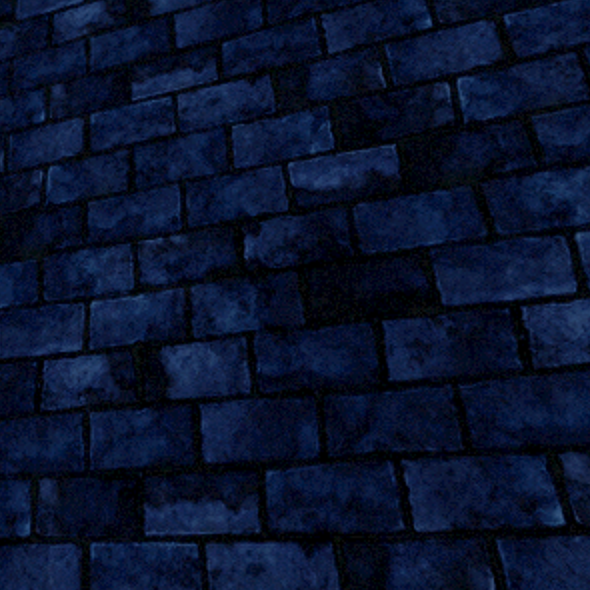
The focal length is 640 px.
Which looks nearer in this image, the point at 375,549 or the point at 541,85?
the point at 375,549

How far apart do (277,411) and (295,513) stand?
0.27 metres

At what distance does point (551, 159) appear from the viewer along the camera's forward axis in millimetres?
2036

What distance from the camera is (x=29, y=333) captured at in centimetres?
220

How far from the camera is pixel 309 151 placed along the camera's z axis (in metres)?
2.17

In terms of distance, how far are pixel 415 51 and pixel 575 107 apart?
0.51 m

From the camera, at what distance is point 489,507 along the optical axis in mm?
1879

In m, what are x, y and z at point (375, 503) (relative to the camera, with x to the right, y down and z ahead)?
(0.19, 0.54, 1.92)

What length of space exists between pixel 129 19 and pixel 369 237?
1346 millimetres

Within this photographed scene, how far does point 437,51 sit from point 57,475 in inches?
73.5

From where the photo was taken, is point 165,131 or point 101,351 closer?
point 101,351

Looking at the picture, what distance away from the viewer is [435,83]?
214cm

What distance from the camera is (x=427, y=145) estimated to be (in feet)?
6.90

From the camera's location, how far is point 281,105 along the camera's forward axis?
7.29 ft

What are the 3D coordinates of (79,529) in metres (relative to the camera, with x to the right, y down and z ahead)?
(-0.68, 0.71, 2.03)

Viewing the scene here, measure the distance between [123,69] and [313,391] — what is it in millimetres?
1419

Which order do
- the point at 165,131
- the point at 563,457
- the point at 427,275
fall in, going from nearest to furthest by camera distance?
1. the point at 563,457
2. the point at 427,275
3. the point at 165,131

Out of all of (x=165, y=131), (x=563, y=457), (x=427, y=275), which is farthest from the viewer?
(x=165, y=131)

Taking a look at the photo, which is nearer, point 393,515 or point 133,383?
point 393,515

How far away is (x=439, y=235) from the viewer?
204cm

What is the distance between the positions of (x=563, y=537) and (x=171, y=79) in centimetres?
183

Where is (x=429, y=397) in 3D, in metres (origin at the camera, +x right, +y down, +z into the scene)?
(0.35, 0.26, 1.95)

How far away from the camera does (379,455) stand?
1943mm
